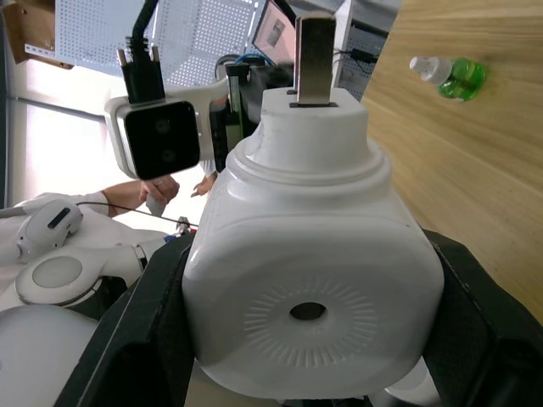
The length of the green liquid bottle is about 0.07 meters.
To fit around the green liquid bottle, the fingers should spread 0.04 meters.
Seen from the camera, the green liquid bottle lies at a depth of 0.37 meters.
